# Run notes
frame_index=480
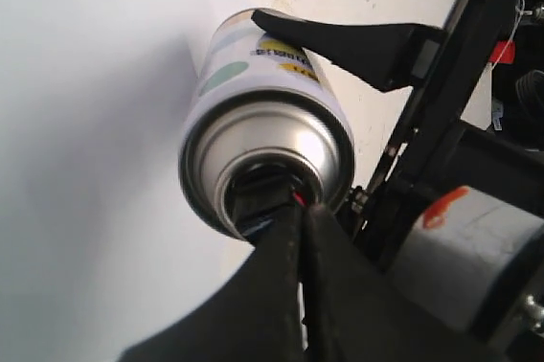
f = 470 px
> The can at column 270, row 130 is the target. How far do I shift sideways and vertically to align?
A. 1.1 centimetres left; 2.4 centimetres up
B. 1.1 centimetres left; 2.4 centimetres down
A
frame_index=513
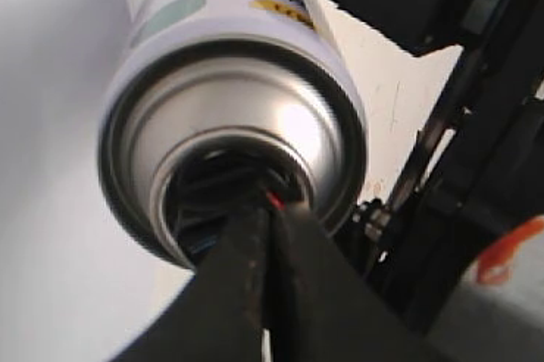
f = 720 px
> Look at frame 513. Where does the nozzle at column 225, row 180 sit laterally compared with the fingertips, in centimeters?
0.9 centimetres left
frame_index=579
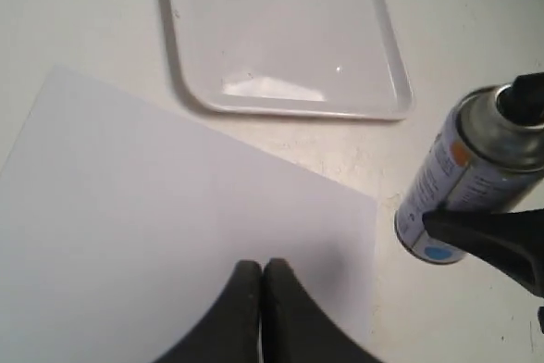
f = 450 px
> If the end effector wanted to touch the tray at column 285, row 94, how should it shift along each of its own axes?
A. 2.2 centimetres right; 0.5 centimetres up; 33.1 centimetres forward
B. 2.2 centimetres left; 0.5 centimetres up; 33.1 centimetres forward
A
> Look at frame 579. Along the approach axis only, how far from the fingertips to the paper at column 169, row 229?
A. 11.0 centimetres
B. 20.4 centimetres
B
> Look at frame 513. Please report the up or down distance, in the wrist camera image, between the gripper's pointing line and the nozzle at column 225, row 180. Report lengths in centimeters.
0.9 centimetres up
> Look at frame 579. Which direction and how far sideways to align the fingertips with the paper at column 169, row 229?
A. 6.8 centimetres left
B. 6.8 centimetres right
A
